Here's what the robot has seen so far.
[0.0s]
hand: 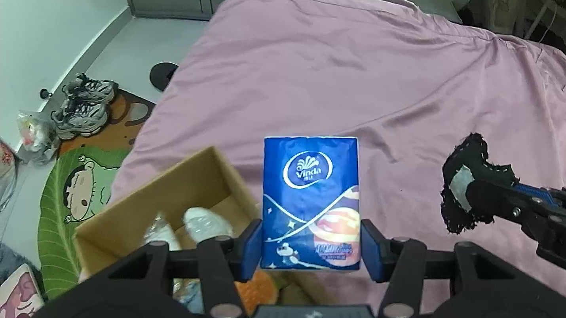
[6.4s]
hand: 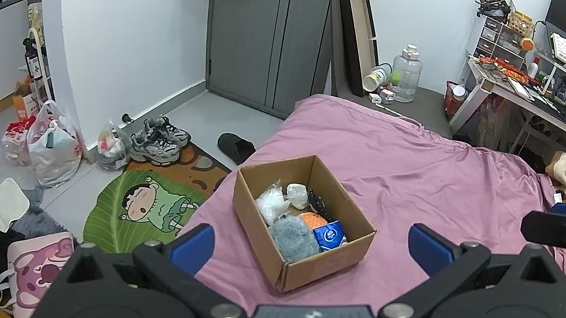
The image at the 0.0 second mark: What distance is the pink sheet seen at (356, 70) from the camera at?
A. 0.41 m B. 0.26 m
A
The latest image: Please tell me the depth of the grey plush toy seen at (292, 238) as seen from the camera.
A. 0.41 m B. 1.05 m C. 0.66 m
A
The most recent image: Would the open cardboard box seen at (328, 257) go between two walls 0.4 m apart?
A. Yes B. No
A
